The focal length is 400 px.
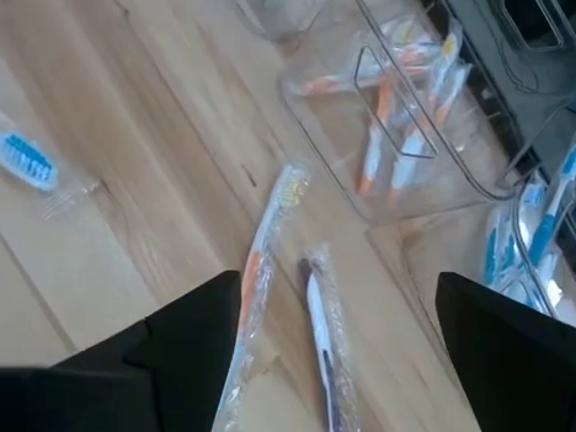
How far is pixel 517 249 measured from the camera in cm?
35.4

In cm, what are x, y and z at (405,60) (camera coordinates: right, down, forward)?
(10.6, -14.0, 36.0)

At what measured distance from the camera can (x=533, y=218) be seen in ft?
1.244

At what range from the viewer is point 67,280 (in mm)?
205

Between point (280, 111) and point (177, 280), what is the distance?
14.6cm

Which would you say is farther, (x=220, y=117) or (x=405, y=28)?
(x=405, y=28)

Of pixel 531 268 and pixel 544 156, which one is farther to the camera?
pixel 544 156

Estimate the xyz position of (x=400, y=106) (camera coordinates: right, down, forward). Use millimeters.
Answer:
(100, -97, 352)

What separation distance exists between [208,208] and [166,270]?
0.046 m

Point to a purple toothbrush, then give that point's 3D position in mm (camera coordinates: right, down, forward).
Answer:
(320, 323), at (21, 70, 262)

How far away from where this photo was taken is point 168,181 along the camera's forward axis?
245 millimetres

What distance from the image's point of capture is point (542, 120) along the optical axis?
0.440 m

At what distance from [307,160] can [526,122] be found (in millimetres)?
298

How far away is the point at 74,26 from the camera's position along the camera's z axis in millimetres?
243

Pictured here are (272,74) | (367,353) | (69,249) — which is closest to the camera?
(69,249)

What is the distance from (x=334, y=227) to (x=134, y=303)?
0.481 feet

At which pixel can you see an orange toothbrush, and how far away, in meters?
(251, 278), 0.254 meters

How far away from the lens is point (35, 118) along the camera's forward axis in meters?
0.218

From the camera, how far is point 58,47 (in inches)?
9.25
